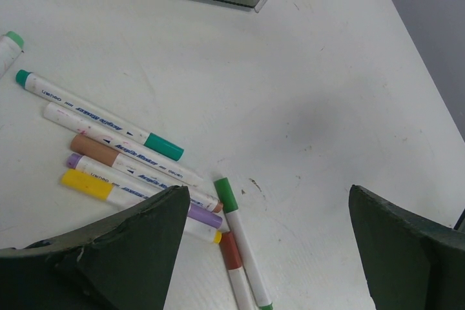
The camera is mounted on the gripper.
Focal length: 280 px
Query: Quick one, camera's view: which side of the green-capped marker at (223, 187) is farther from the gripper, left or right?
Result: left
Query: If the green-capped marker at (223, 187) is dragged toward the white marker at (57, 114), which side of the green-capped marker at (223, 187) leads, left or right?
Result: left
